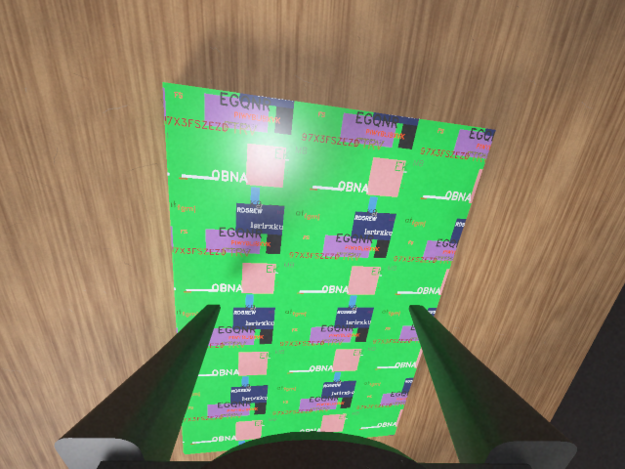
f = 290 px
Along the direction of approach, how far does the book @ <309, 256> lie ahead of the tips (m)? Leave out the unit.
0.020
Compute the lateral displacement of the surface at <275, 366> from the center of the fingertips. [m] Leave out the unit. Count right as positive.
-0.024
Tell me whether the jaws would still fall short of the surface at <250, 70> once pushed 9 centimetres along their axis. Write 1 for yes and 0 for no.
0
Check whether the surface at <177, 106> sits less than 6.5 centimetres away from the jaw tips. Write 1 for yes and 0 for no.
0
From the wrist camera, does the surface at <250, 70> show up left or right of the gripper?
left
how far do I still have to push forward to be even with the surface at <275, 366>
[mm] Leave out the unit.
11
